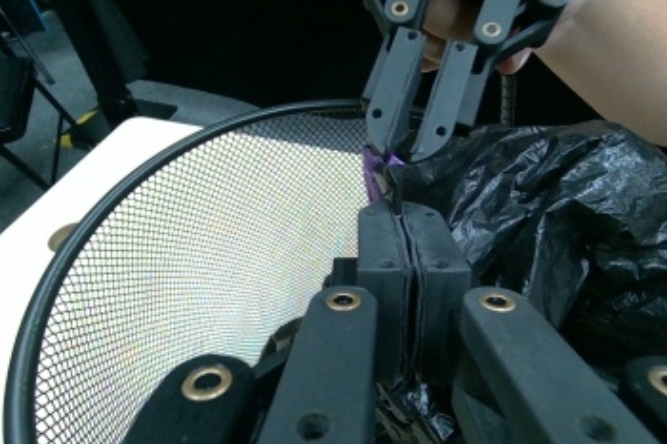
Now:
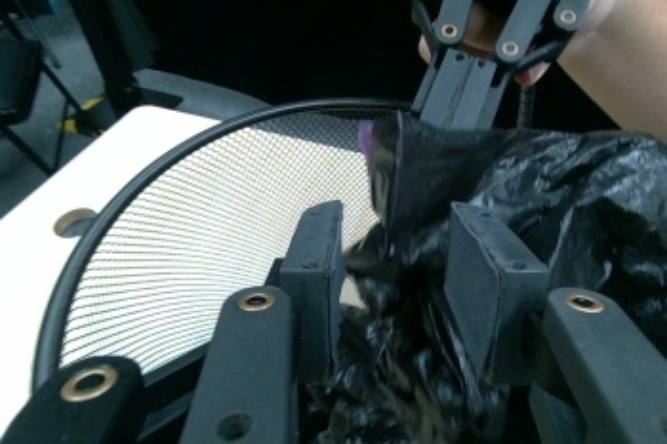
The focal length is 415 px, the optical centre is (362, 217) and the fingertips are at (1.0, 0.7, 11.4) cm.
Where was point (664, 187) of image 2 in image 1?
[635, 184]
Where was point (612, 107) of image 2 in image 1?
[595, 99]
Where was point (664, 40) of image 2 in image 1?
[643, 27]
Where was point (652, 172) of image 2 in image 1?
[623, 169]
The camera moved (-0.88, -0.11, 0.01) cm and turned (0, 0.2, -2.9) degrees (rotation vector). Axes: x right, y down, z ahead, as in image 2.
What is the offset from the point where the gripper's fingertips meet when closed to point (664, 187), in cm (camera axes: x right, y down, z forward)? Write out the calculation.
Match in image 1: (635, 184)
Lens distortion: small
Without the rotation = (635, 184) rotated by (0, -0.2, 2.9) degrees = (634, 198)
Parallax in x = 634 - 664 = -30 px
Pixels from centre = 634 - 362 = 272 px
Depth = (focal length * move right - pixels from centre * move ahead) / parallax = (415 * (-0.88) - 272 * 0.01) / (-30) = (-365.2 - 2.72) / (-30) = -367.92 / (-30) = 12.3 cm
Right of the camera = (x - centre x) * depth / focal length = (664 - 362) * 12.3 / 415 = 9.0 cm
Down from the camera = (y - centre y) * depth / focal length = (187 - 217) * 12.3 / 415 = -0.9 cm
From the fingertips = (right, down, depth) - fingertips = (9.0, -0.9, 12.3) - (1.0, 0.7, 11.4) = (8.0, -1.6, 0.9) cm
If I closed now, would that point be between the fingertips? no
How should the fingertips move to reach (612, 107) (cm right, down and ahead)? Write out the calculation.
Match in image 1: (595, 99)
Lens distortion: small
Without the rotation = (595, 99) rotated by (0, -0.2, 2.9) degrees = (599, 111)
Parallax in x = 599 - 612 = -13 px
Pixels from centre = 599 - 362 = 237 px
Depth = (focal length * move right - pixels from centre * move ahead) / parallax = (415 * (-0.88) - 237 * 0.01) / (-13) = (-365.2 - 2.37) / (-13) = -367.57 / (-13) = 28.3 cm
Right of the camera ~ 17.3 cm
Down from the camera ~ -7.6 cm
From the fingertips = (right, down, depth) - fingertips = (17.3, -7.6, 28.3) - (1.0, 0.7, 11.4) = (16.3, -8.3, 16.9) cm
If I closed now, would that point be between the fingertips? no
